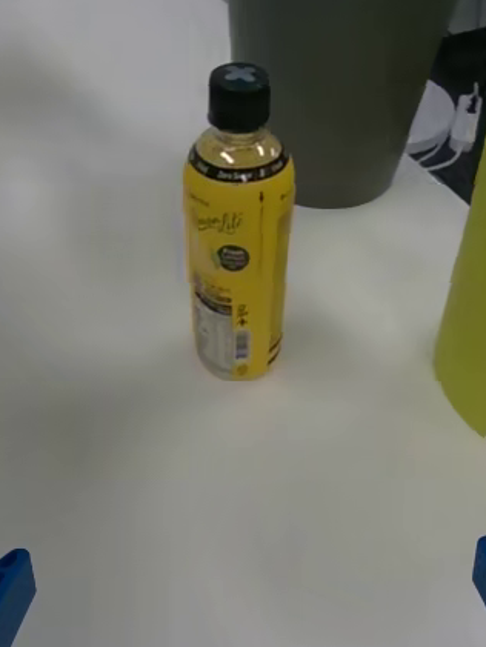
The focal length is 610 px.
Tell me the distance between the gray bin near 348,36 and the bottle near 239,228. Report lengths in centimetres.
20.8 centimeters.
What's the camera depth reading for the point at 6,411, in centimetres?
41.2 centimeters.
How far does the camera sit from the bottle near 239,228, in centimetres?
34.1 centimeters.
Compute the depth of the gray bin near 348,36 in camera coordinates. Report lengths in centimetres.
45.5 centimeters.
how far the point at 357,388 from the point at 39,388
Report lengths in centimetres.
22.7 centimeters.
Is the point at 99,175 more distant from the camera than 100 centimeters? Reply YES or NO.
NO.
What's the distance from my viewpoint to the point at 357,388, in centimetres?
43.5 centimeters.
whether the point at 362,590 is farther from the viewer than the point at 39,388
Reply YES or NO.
NO.
